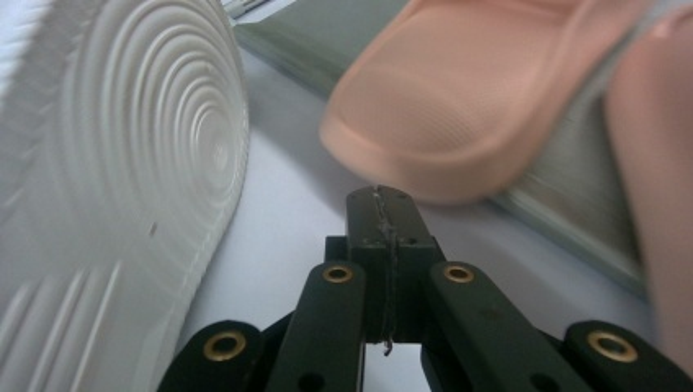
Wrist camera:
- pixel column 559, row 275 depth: 0.135 metres
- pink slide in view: yes
